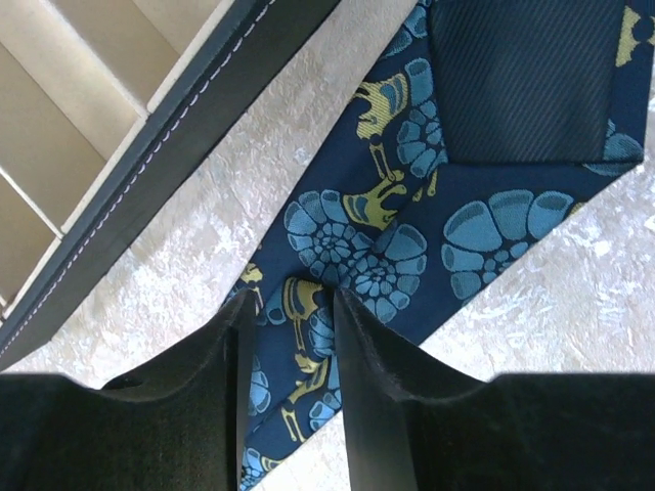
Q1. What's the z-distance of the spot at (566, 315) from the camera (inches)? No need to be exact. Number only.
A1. 6

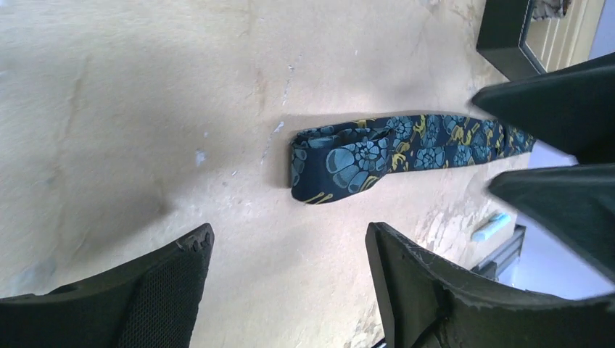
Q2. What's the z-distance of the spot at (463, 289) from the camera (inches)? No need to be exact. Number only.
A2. 3

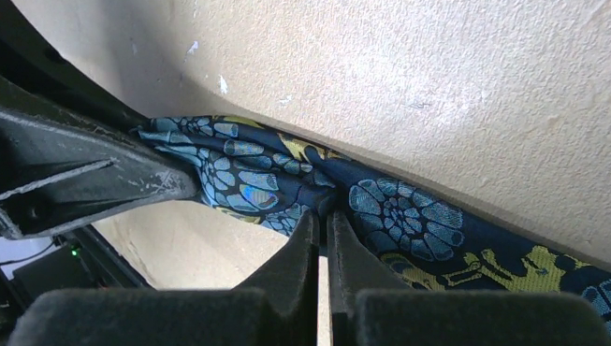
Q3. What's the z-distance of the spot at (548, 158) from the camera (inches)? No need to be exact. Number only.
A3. 4

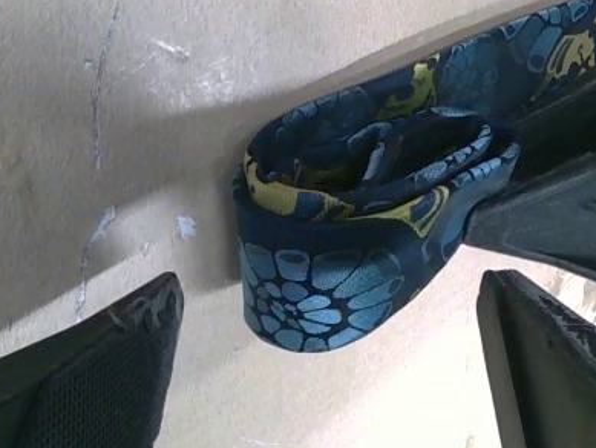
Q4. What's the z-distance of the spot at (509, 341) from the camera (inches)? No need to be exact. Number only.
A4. 5

